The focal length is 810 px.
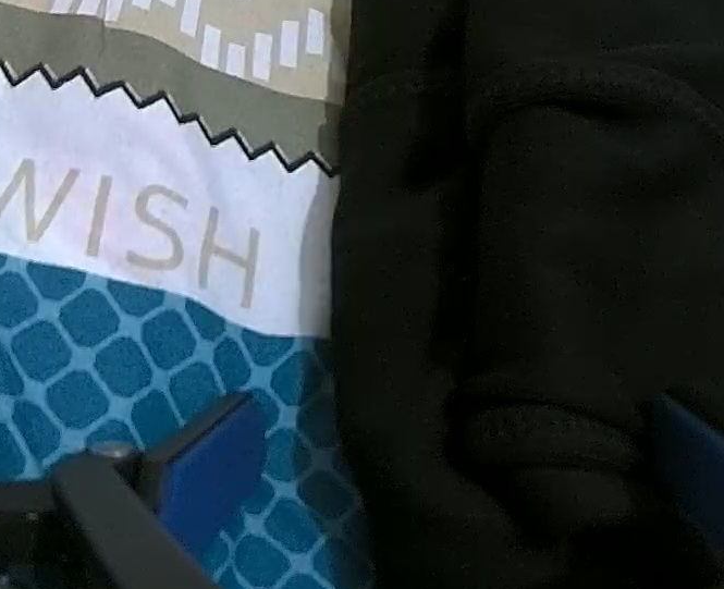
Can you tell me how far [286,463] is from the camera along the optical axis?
0.491ft

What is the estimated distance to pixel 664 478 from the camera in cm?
12.3

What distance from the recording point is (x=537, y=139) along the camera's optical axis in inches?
6.15

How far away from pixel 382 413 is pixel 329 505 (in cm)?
2.1

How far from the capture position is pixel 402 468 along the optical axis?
14.2 cm

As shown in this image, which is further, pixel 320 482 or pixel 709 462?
pixel 320 482

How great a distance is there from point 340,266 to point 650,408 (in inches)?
2.61

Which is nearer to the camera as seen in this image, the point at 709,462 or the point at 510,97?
the point at 709,462

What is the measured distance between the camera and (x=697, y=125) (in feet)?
0.525

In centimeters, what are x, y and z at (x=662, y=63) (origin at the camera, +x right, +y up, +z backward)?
(6.7, 5.2, -16.9)

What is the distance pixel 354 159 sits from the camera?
0.174 metres

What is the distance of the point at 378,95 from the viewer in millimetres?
181

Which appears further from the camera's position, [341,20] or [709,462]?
[341,20]

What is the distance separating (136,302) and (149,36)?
67 millimetres

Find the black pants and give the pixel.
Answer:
(621, 169)

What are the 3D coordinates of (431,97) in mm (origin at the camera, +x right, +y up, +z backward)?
(15, 44, -179)

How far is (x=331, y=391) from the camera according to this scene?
161 millimetres

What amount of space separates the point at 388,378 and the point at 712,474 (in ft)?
0.208
